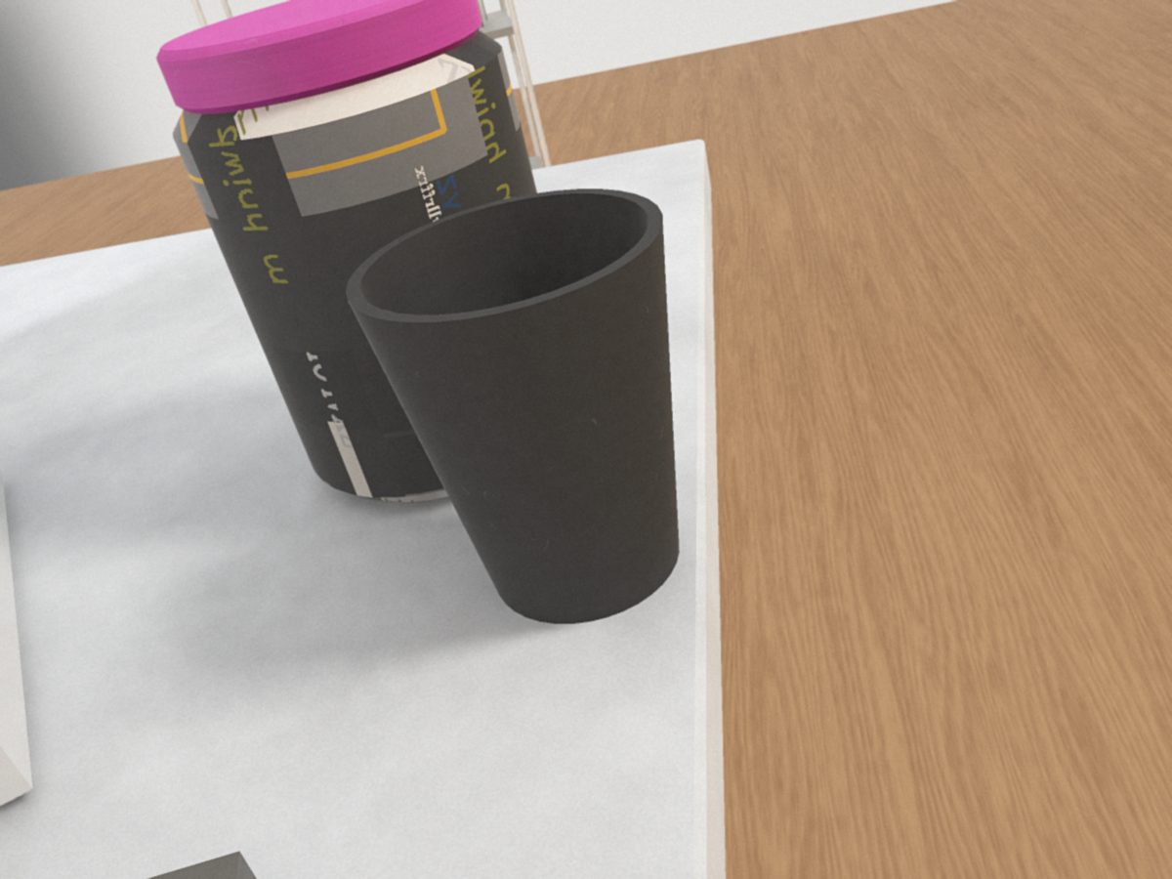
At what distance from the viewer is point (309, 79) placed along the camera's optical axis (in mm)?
222

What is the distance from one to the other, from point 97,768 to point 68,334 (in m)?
0.32

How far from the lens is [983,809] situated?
99.8cm

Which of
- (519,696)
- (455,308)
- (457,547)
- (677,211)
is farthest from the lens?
(677,211)

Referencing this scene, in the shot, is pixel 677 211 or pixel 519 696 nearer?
pixel 519 696

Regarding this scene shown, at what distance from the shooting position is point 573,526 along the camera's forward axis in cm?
20.9

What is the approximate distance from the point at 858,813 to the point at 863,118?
2.48m

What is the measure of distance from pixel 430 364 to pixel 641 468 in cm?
5.1

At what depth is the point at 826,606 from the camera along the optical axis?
128.6 cm

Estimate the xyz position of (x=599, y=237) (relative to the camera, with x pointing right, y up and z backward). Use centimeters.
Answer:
(0.3, 4.6, -22.7)

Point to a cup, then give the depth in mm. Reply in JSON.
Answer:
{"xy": [540, 389], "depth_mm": 187}

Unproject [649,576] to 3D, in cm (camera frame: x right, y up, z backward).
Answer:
(1.5, -3.1, -22.7)

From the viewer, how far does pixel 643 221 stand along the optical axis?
20.9 centimetres

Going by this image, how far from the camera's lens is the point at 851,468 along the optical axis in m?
1.53

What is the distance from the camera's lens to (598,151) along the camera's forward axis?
332.5 centimetres

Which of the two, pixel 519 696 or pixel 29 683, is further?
pixel 29 683

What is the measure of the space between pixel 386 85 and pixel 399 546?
11.7 centimetres

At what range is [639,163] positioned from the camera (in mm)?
520
